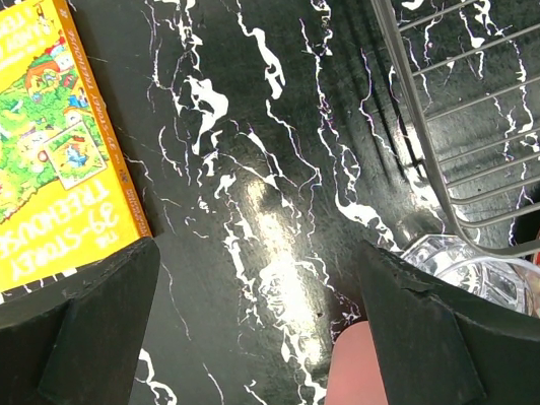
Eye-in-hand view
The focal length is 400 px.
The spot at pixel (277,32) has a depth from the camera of 28 cm.
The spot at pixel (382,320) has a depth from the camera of 12 cm.
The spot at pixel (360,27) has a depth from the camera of 28 cm.
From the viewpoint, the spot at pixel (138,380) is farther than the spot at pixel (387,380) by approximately 23 cm.
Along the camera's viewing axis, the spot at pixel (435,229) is 29 cm out.
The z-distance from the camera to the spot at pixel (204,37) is 29 cm.
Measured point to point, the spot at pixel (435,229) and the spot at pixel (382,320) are 19 cm apart.
